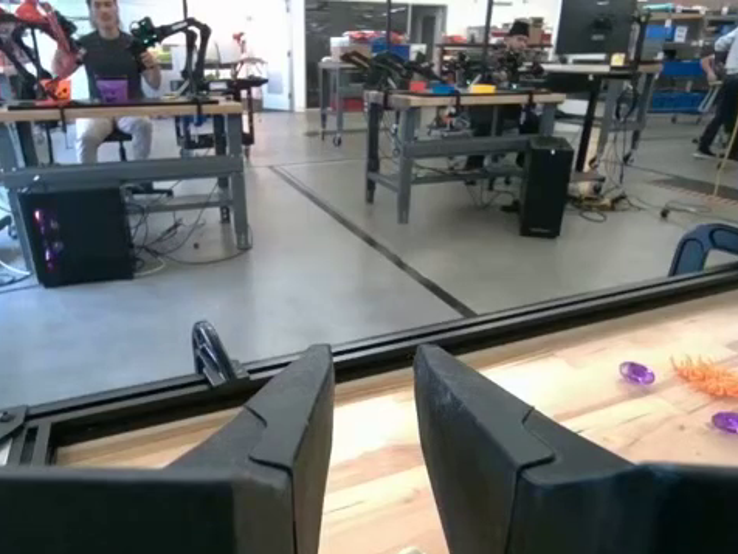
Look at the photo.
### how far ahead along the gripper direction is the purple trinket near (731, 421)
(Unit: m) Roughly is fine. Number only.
0.19

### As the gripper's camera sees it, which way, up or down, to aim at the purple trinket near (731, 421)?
down

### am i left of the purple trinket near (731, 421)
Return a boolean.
true

